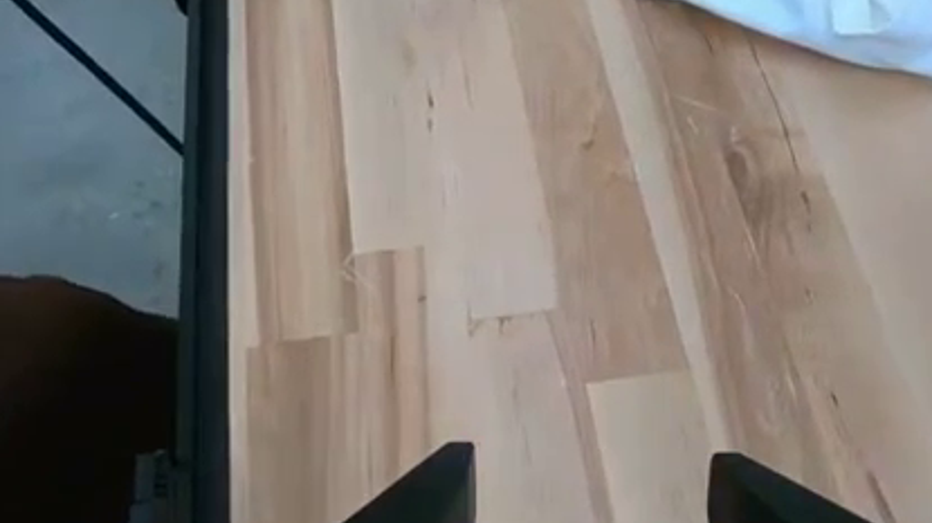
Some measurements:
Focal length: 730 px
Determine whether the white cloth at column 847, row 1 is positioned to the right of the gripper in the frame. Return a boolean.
True
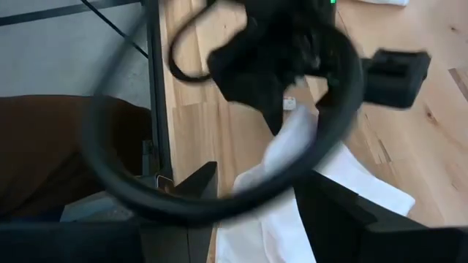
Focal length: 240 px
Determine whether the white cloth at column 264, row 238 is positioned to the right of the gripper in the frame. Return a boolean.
True
